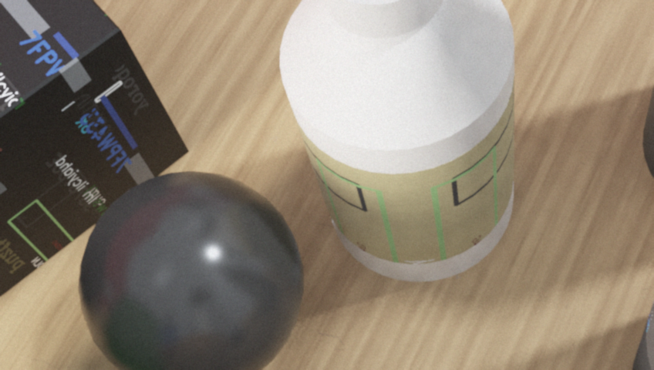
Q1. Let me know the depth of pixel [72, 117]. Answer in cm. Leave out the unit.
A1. 32.1

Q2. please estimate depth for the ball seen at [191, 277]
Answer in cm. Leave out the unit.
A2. 28.1

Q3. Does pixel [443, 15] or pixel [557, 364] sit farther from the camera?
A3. pixel [557, 364]

